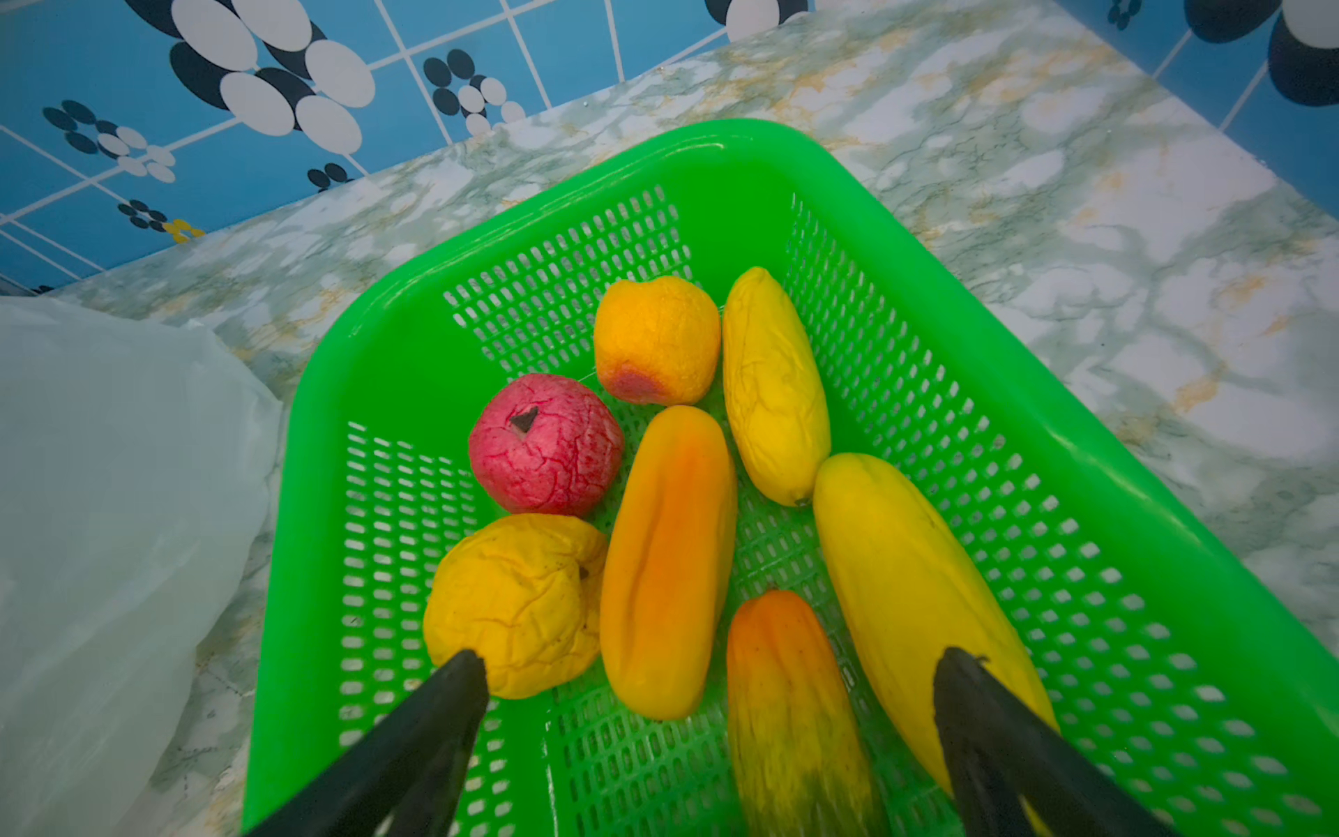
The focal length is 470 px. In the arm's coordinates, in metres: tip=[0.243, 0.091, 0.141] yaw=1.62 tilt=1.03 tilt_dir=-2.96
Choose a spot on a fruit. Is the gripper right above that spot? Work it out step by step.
Fruit: pixel (670, 558)
Going straight down, the gripper lands at: (753, 687)
Error right in the image ~ -0.030 m
Error up in the image ~ 0.043 m
Image right, in the arm's axes = (cos(yaw), sin(yaw)) = (cos(1.62), sin(1.62)) = (-0.049, 0.999)
Image up, in the arm's axes = (-sin(yaw), cos(yaw)) = (-0.999, -0.049)
Move = error right * image right + error up * image up = -0.030 * (-0.049, 0.999) + 0.043 * (-0.999, -0.049) = (-0.041, -0.032) m
New position = tip + move = (0.243, 0.091) + (-0.041, -0.032) = (0.202, 0.059) m
Length of the move = sqrt((-0.041)**2 + (-0.032)**2) = 0.052 m
Lined up (within 0.02 m)? 0.052 >= 0.02, so no
